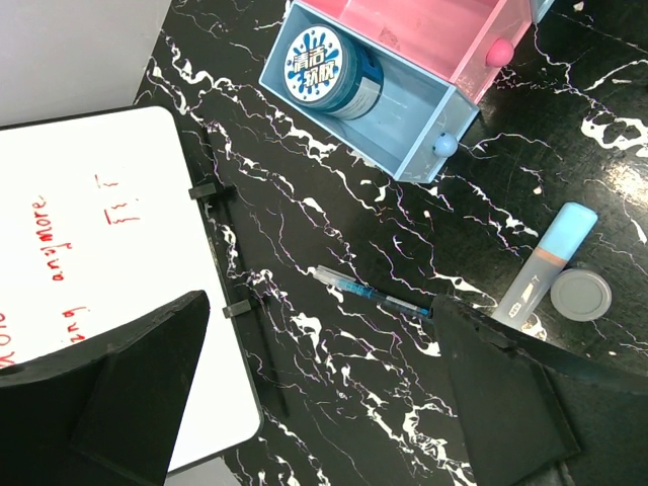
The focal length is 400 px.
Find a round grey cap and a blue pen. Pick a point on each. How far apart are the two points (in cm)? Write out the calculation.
Round grey cap: pixel (581, 296), depth ≈ 24.4 cm
Blue pen: pixel (327, 275), depth ≈ 40.7 cm
Gap across the image ≈ 15.8 cm
Depth gap = 40.7 - 24.4 = 16.3 cm
Straight-line distance = sqrt(gap across the image^2 + depth gap^2) = sqrt(15.8^2 + 16.3^2) = 22.7 cm
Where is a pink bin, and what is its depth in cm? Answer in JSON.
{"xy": [460, 39], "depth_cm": 32.9}
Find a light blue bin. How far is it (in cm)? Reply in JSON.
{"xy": [419, 106], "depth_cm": 34.8}
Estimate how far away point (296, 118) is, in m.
0.423
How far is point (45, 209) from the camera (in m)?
0.430
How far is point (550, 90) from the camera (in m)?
0.302
